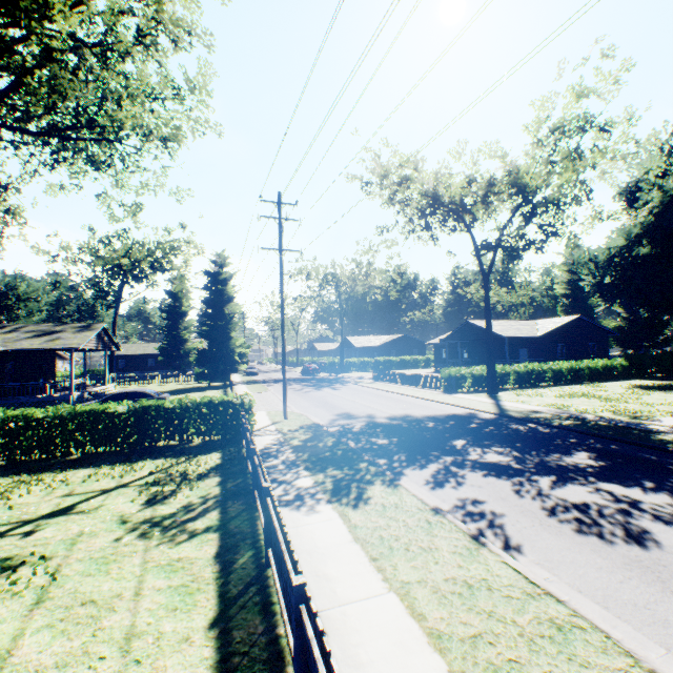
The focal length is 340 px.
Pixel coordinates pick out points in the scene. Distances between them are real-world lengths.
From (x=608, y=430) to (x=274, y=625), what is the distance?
14.1 metres

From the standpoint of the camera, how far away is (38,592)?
5.04 meters

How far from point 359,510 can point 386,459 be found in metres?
3.85

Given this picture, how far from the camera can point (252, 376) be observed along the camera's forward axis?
52.5m

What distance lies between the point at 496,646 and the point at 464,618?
1.47ft

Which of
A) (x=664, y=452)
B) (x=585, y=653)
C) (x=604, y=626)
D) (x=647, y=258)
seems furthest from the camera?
(x=647, y=258)

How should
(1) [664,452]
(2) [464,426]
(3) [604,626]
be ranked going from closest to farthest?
1. (3) [604,626]
2. (1) [664,452]
3. (2) [464,426]

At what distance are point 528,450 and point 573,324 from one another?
34.4m

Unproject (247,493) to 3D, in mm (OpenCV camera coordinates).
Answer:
(-2214, 3916, 8383)

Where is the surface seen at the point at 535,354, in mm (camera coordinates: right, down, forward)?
(22133, 2044, 37375)

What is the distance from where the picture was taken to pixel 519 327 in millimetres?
38594

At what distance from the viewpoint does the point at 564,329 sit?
124ft

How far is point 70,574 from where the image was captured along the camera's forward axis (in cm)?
543

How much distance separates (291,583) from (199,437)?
11.4 meters

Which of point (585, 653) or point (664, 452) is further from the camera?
point (664, 452)

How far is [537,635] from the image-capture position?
3869mm

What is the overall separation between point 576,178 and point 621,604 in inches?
1067

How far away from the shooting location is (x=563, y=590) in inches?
186

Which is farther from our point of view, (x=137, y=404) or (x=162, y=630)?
(x=137, y=404)

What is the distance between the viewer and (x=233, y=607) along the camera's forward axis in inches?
181

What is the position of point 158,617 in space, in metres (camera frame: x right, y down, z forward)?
(-2.36, 3.73, 4.46)

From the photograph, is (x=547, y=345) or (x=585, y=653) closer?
(x=585, y=653)

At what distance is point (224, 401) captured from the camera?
527 inches
